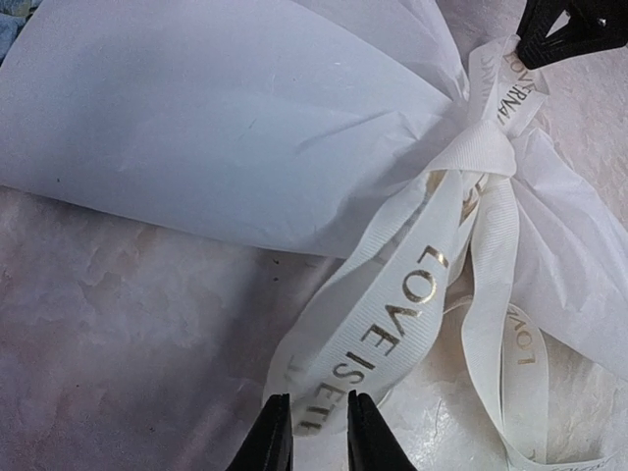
<question>Which is closer: the surface at <156, 178>, the surface at <391, 320>? Return JSON.</question>
<answer>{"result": "surface at <391, 320>"}</answer>
<question>Which is closer: the surface at <530, 104>, the surface at <85, 192>? Return JSON.</question>
<answer>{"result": "surface at <85, 192>"}</answer>
<question>distance from the surface at <426, 74> to the surface at <391, 320>? Measure in centimetres. Return JSON.</question>
<answer>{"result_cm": 11.2}</answer>
<question>nearer the camera? the surface at <47, 140> or the surface at <426, 74>
Return JSON.</question>
<answer>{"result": "surface at <47, 140>"}</answer>
<question>Estimate the camera's range to the surface at <393, 161>. Measure in centimetres. Return JSON.</question>
<answer>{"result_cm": 13.3}</answer>
<question>Between the surface at <530, 104> and the surface at <156, 178>, what's the distance? Measure in centimetres. Return JSON.</question>
<answer>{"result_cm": 18.3}</answer>
<question>Let me check the distance from the surface at <85, 192> to the surface at <393, 161>. Measure in centimetres. Return JSON.</question>
<answer>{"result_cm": 12.7}</answer>
